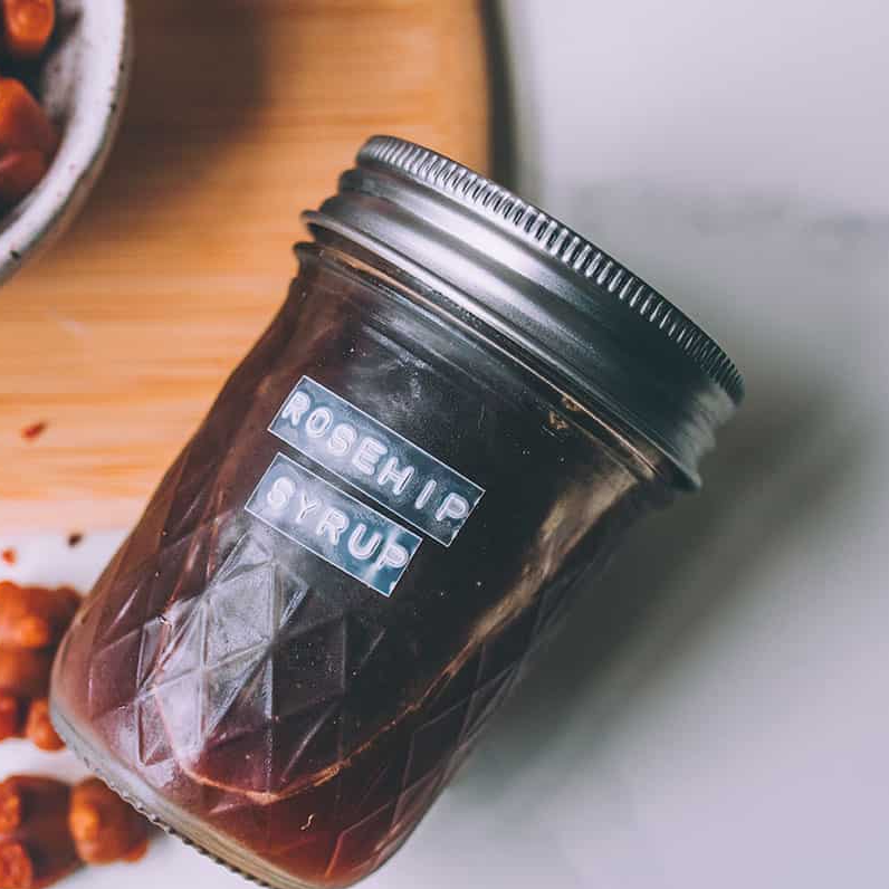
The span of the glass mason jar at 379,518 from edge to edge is 0.066 m.
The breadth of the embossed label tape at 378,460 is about 0.011 m.
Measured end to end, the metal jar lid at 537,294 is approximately 0.072 m.
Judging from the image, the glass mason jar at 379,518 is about 0.119 m long.
